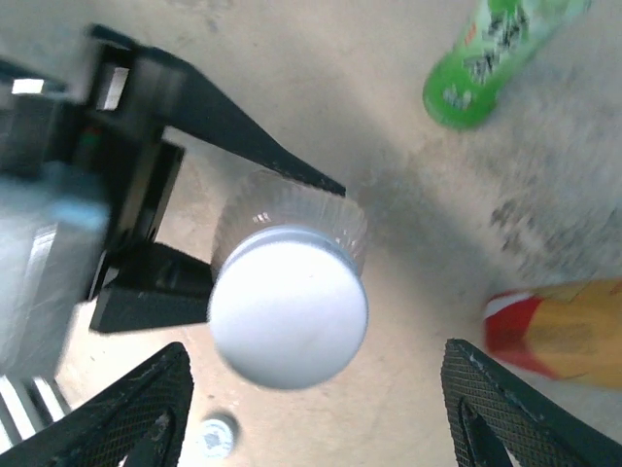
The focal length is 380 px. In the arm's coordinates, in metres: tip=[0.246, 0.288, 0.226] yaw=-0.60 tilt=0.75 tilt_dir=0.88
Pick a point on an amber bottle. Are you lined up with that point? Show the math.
Amber bottle: pixel (564, 326)
Spot straight below the gripper: (317, 361)
Gap right in the picture ≈ 0.159 m
Gap up in the picture ≈ 0.009 m
Picture right, in the arm's axes = (cos(yaw), sin(yaw)) = (cos(-0.60), sin(-0.60)) = (0.825, -0.565)
Picture up, in the arm's axes = (-sin(yaw), cos(yaw)) = (0.565, 0.825)
Move = gap right · picture right + gap up · picture up = 0.159 · (0.825, -0.565) + 0.009 · (0.565, 0.825) = (0.136, -0.082) m
Goal = tip + move = (0.246, 0.288) + (0.136, -0.082) = (0.382, 0.206) m
Distance to move = √(0.136² + (-0.082)²) = 0.159 m
Lined up (within 0.02 m)? 0.159 ≥ 0.02, so no
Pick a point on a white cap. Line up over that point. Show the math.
White cap: pixel (289, 315)
Spot straight below the gripper: (317, 361)
Gap right in the picture ≈ -0.007 m
Gap up in the picture ≈ 0.011 m
Picture right, in the arm's axes = (cos(yaw), sin(yaw)) = (cos(-0.60), sin(-0.60)) = (0.825, -0.565)
Picture up, in the arm's axes = (-sin(yaw), cos(yaw)) = (0.565, 0.825)
Move = gap right · picture right + gap up · picture up = -0.007 · (0.825, -0.565) + 0.011 · (0.565, 0.825) = (0.000, 0.013) m
Goal = tip + move = (0.246, 0.288) + (0.000, 0.013) = (0.246, 0.301) m
Distance to move = √(0.000² + 0.013²) = 0.013 m
Lined up to begin with (within 0.02 m)? 0.013 < 0.02, so yes
